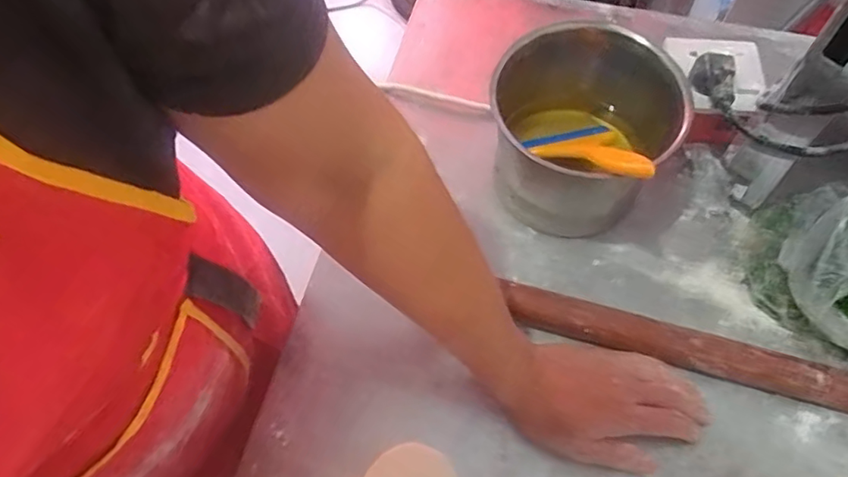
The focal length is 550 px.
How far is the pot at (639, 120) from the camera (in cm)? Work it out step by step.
Endpoints: (590, 22), (590, 237)
Actual span ≈ 18.6 cm
Apparent span = 237 − 22 = 215 px
Depth = focal length × actual span ÷ apparent span = 550 × 18.6 ÷ 215 = 47.6 cm
